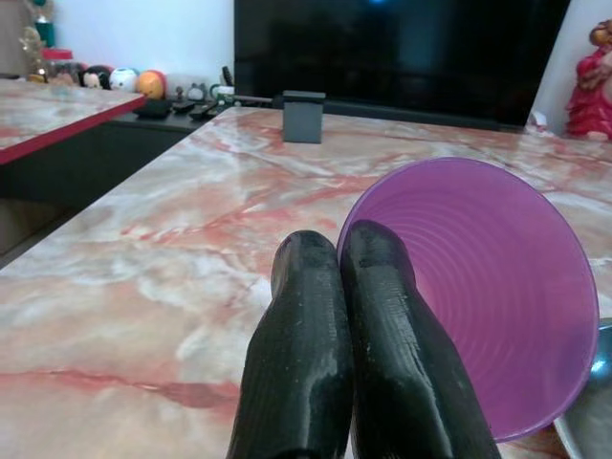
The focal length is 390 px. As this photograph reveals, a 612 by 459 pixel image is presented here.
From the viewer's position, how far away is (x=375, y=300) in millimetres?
69

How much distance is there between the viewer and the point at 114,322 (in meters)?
0.26

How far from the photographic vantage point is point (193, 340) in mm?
253

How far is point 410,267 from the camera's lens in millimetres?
88

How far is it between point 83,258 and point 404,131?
648mm

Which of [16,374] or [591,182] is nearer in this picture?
[16,374]

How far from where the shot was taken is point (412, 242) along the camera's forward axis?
0.483 ft

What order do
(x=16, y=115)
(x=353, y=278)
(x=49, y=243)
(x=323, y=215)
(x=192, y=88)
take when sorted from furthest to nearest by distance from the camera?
(x=192, y=88) > (x=16, y=115) > (x=323, y=215) > (x=49, y=243) > (x=353, y=278)

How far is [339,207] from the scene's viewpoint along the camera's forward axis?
445 millimetres

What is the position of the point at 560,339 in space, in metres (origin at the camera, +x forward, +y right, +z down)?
(0.107, 0.071, 0.031)

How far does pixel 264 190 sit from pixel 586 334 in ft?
1.32

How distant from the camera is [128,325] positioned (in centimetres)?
26.2

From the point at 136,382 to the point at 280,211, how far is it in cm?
24.0

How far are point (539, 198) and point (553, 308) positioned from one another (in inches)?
1.30

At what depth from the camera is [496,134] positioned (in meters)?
0.84

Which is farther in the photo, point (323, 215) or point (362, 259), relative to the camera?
point (323, 215)

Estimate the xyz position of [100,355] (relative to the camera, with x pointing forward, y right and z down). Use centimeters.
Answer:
(23.9, -13.0, 7.9)

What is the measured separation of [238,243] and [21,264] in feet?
0.58

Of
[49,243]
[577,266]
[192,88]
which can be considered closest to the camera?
[577,266]

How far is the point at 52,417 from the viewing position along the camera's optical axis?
7.92 inches

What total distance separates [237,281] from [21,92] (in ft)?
2.83

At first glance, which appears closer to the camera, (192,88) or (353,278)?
(353,278)

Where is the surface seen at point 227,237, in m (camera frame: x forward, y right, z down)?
(0.371, -0.078, 0.009)
